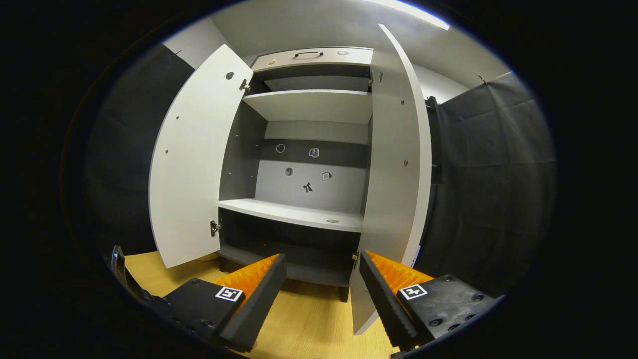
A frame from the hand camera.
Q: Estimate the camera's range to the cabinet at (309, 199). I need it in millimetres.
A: 672 millimetres
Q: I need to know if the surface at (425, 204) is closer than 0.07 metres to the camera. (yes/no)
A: no
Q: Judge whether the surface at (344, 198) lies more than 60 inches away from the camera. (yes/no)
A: no
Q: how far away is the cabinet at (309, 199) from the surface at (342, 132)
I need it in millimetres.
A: 355 millimetres
